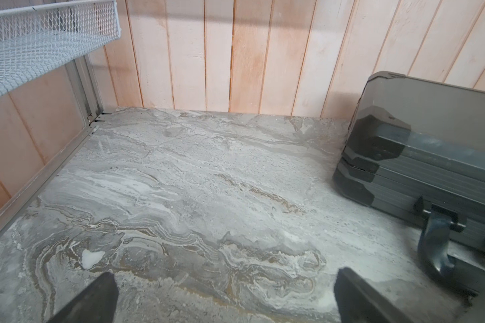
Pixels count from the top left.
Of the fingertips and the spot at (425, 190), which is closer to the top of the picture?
the spot at (425, 190)
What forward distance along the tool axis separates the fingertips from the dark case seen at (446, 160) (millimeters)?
116 millimeters
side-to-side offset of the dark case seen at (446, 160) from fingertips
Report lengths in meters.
0.199 meters right
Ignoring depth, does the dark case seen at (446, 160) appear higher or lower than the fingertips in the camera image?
higher
